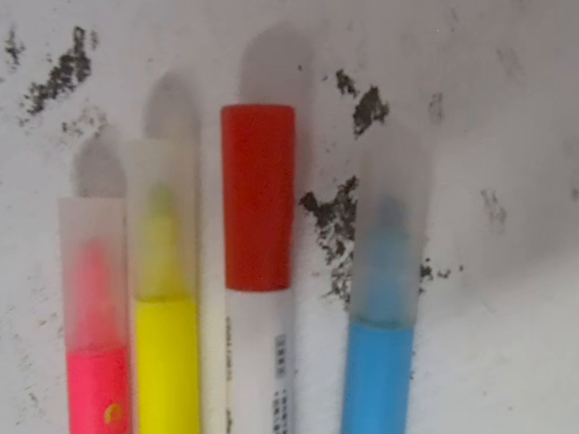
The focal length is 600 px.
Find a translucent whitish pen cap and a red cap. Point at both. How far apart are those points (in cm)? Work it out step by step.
Translucent whitish pen cap: at (157, 157), depth ≈ 14.2 cm
Red cap: at (257, 127), depth ≈ 12.8 cm
Difference across the image ≈ 2.5 cm
Depth difference = 14.2 − 12.8 = 1.4 cm
Straight-line distance = √(difference across the image² + depth difference²) = √(2.5² + 1.4²) = 2.9 cm
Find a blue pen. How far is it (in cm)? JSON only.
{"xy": [394, 165], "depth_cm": 13.8}
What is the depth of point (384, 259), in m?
0.139
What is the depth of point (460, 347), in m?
0.141
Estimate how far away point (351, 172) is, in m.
0.140
